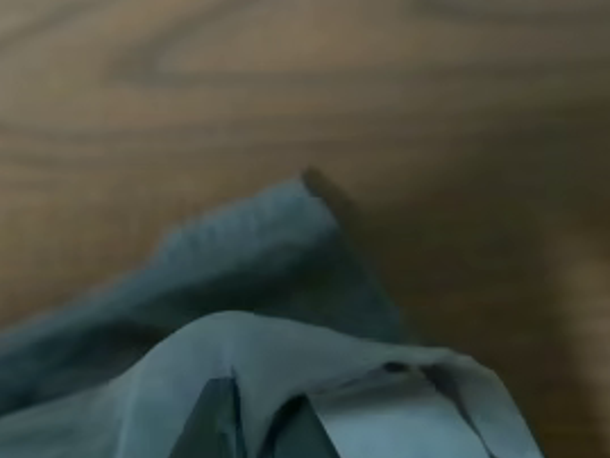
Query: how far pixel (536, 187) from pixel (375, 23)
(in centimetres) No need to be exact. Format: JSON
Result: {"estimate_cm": 9}
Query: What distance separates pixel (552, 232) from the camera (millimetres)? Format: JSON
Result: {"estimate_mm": 263}
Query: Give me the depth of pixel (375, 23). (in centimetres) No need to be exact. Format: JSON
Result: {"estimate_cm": 30}
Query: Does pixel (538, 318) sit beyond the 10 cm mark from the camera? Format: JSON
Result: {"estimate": true}
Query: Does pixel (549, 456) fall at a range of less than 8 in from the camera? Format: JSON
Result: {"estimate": false}
